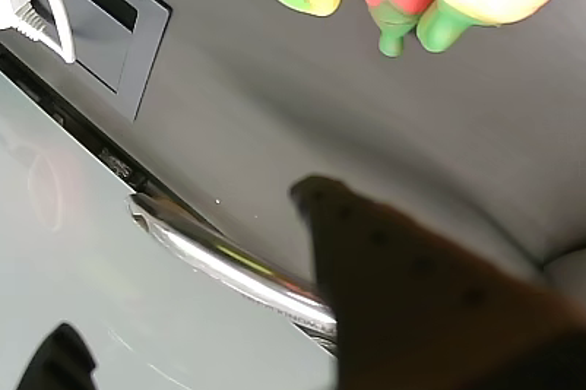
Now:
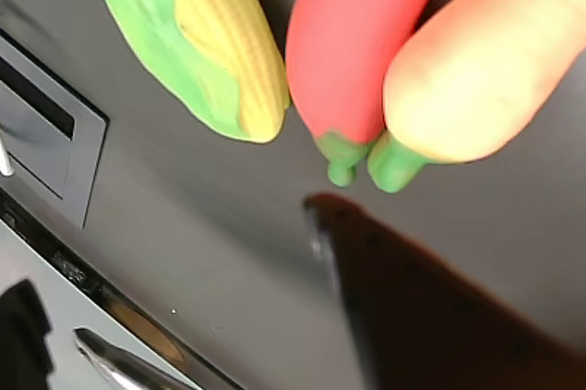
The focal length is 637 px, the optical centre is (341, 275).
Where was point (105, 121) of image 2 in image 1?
[168, 11]
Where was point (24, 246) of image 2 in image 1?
[72, 142]
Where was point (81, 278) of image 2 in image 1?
[127, 173]
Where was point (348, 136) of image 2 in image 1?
[400, 6]
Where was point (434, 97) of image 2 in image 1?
out of view
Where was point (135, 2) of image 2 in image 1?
out of view
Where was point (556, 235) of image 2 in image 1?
[582, 109]
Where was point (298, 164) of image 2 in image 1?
[351, 44]
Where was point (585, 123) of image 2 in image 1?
out of view
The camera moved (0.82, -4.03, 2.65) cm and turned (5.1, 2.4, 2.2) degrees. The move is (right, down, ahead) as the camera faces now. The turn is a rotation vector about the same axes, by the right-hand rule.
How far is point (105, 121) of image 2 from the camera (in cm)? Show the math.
Same point in image 1: (168, 11)
Lens distortion: too large to triangulate
Depth by eye: about 34.8 cm
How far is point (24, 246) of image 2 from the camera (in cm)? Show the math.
Same point in image 1: (72, 142)
Lens distortion: too large to triangulate
Depth by eye: about 51.3 cm
